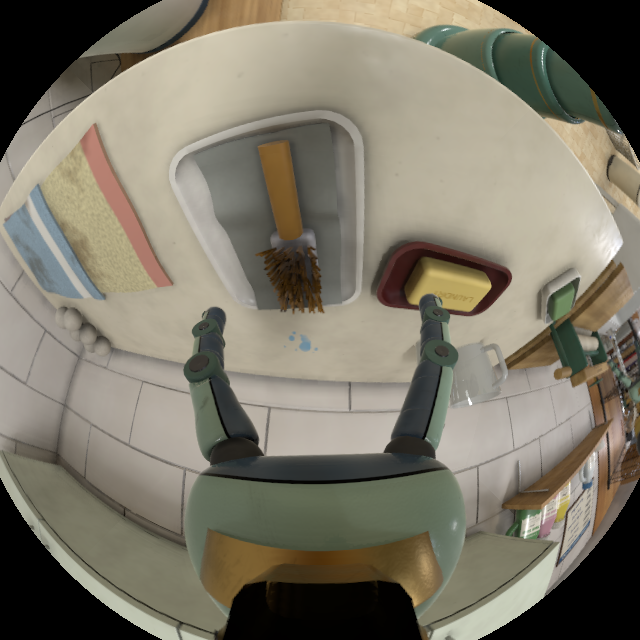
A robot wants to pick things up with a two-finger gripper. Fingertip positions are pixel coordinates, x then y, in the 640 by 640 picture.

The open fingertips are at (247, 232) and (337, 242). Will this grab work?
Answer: Yes

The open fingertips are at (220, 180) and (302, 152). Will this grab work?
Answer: No

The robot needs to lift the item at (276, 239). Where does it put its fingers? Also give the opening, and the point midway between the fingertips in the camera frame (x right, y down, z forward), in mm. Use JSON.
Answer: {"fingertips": [[255, 242], [330, 234]], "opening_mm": 70, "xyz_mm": [-26, -73, 180]}

